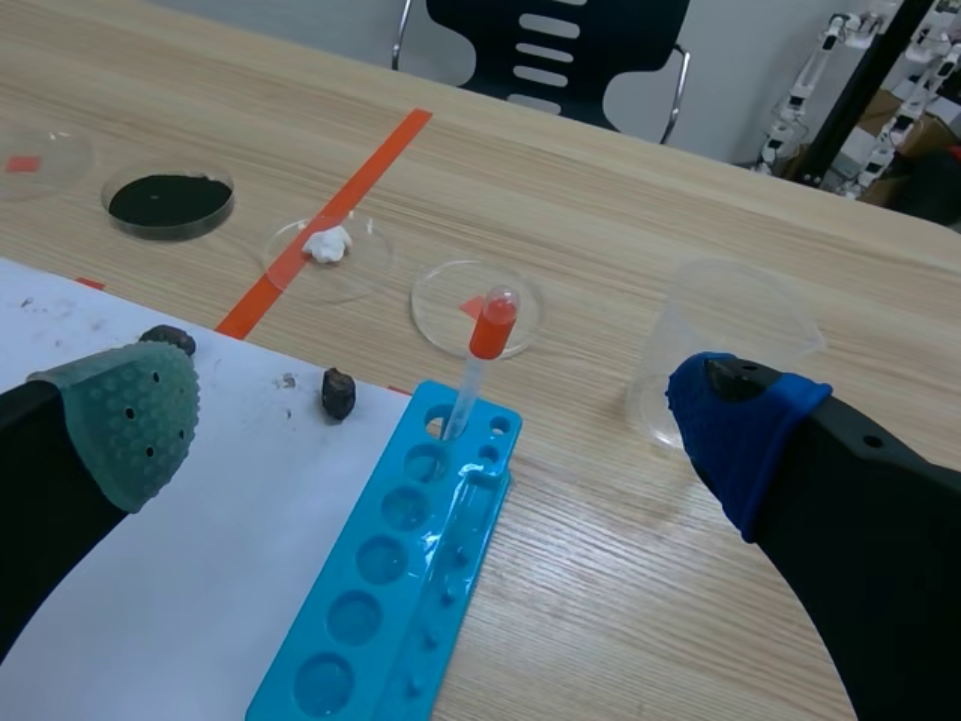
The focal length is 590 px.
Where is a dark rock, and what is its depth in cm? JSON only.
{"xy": [338, 391], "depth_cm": 32.4}
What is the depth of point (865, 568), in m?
0.072
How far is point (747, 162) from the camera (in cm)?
188.0
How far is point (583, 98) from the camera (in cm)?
117.2
